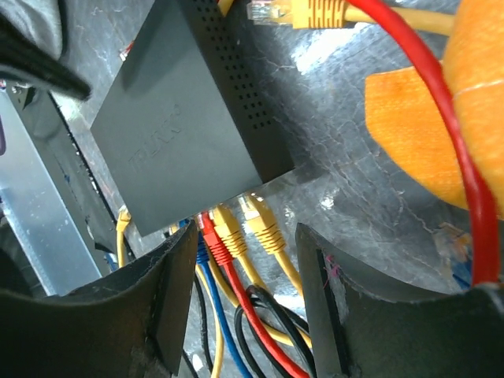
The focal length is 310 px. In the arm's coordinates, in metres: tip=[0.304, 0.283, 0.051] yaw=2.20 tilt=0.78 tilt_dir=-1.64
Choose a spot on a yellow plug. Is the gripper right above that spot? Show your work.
Yellow plug: at (123, 220)
Spot straight below the gripper: (264, 220)
Gap right in the picture: about -0.183 m
Gap up in the picture: about -0.067 m
Picture right, in the arm's axes = (cos(yaw), sin(yaw)) = (cos(2.20), sin(2.20)) = (-0.589, 0.808)
Picture up, in the arm's axes = (-sin(yaw), cos(yaw)) = (-0.808, -0.589)
Move = gap right * picture right + gap up * picture up = -0.183 * (-0.589, 0.808) + (-0.067) * (-0.808, -0.589) = (0.162, -0.108) m
New position = tip + move = (0.304, 0.283) + (0.162, -0.108) = (0.466, 0.175) m
Length of the move = sqrt(0.162^2 + (-0.108)^2) = 0.195 m
Lined up (within 0.02 m)? 0.195 >= 0.02, so no
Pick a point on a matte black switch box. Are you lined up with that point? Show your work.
Matte black switch box: at (187, 135)
Spot straight below the gripper: (264, 220)
Gap right in the picture: about -0.044 m
Gap up in the picture: about 0.040 m
Picture right, in the arm's axes = (cos(yaw), sin(yaw)) = (cos(2.20), sin(2.20)) = (-0.589, 0.808)
Picture up, in the arm's axes = (-sin(yaw), cos(yaw)) = (-0.808, -0.589)
Move = gap right * picture right + gap up * picture up = -0.044 * (-0.589, 0.808) + 0.040 * (-0.808, -0.589) = (-0.006, -0.059) m
New position = tip + move = (0.304, 0.283) + (-0.006, -0.059) = (0.298, 0.224) m
Length of the move = sqrt((-0.006)^2 + (-0.059)^2) = 0.059 m
Lined up (within 0.02 m)? 0.059 >= 0.02, so no
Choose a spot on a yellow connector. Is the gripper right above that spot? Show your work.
Yellow connector: at (300, 13)
Spot straight below the gripper: (264, 220)
Gap right in the picture: about 0.010 m
Gap up in the picture: about 0.095 m
Picture right, in the arm's axes = (cos(yaw), sin(yaw)) = (cos(2.20), sin(2.20)) = (-0.589, 0.808)
Picture up, in the arm's axes = (-sin(yaw), cos(yaw)) = (-0.808, -0.589)
Move = gap right * picture right + gap up * picture up = 0.010 * (-0.589, 0.808) + 0.095 * (-0.808, -0.589) = (-0.083, -0.048) m
New position = tip + move = (0.304, 0.283) + (-0.083, -0.048) = (0.221, 0.235) m
Length of the move = sqrt((-0.083)^2 + (-0.048)^2) = 0.096 m
Lined up (within 0.02 m)? 0.096 >= 0.02, so no
